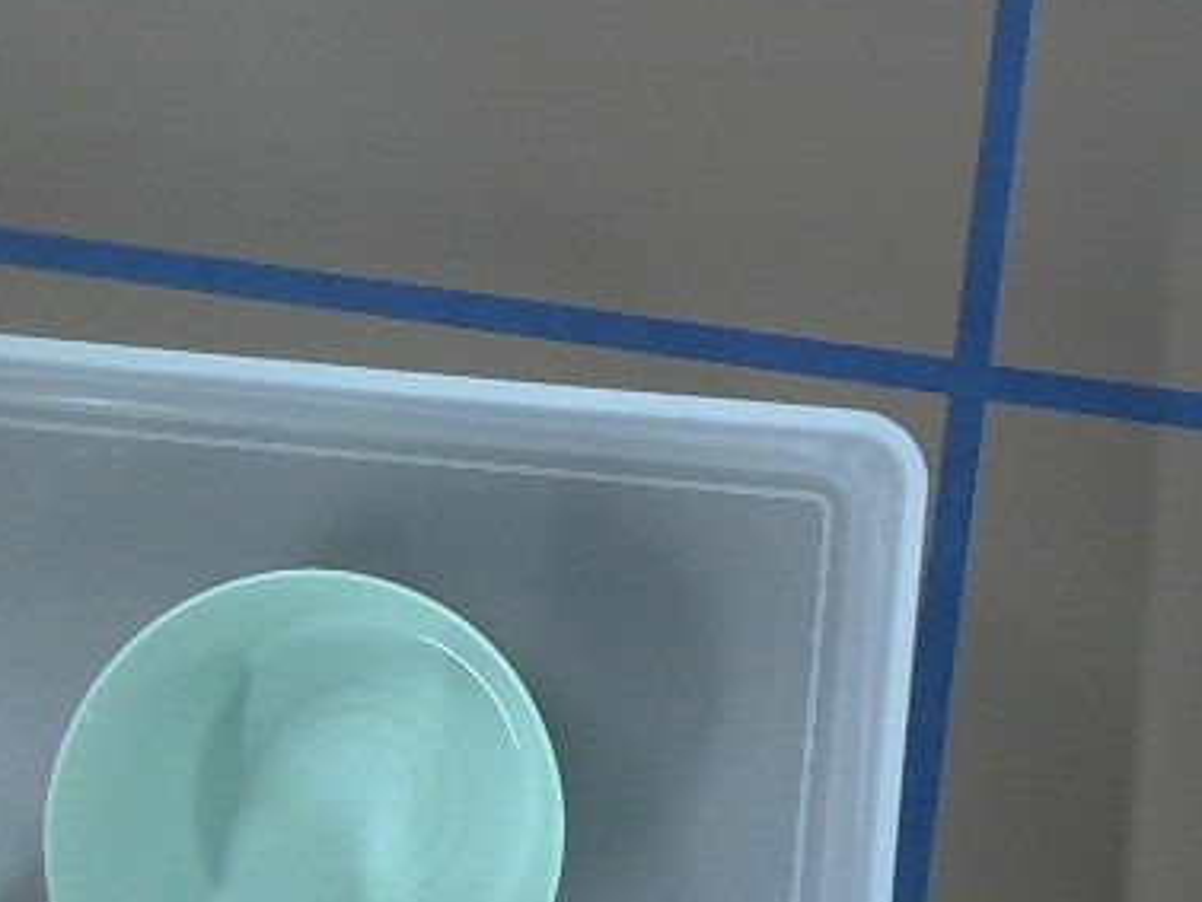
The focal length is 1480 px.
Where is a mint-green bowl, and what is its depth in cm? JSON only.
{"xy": [307, 830], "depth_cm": 38.2}
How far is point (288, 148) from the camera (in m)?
0.40
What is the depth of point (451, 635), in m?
0.36
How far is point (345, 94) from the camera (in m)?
0.41
